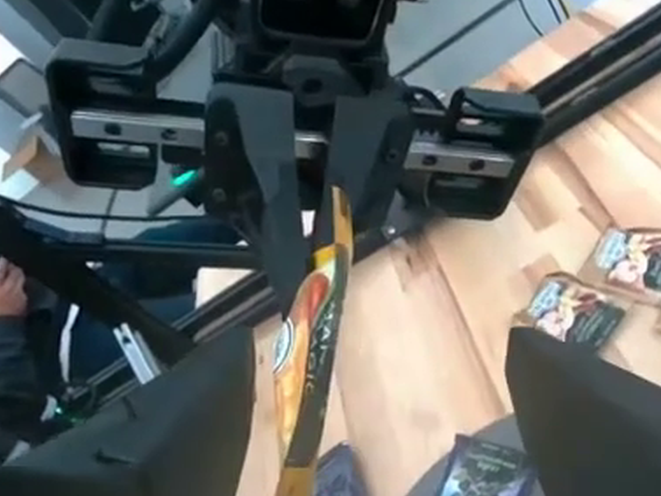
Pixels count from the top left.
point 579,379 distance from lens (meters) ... 0.082
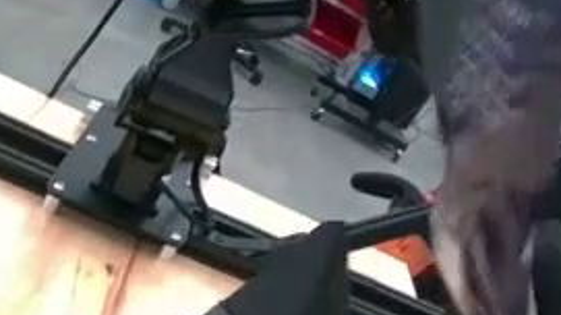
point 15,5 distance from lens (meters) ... 3.267
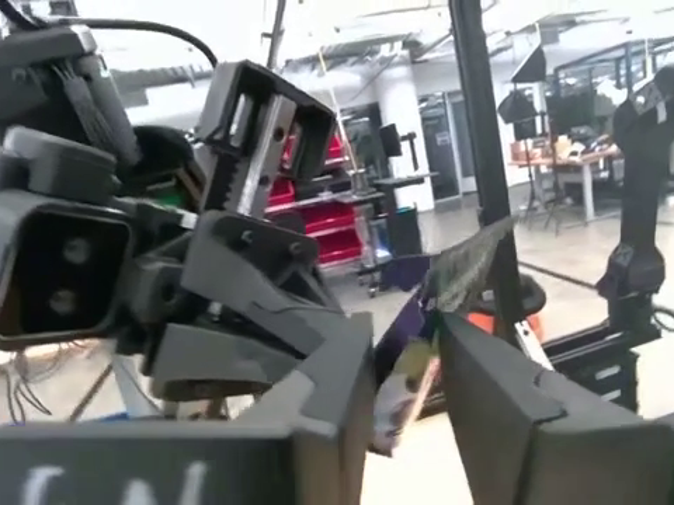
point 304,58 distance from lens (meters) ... 4.766
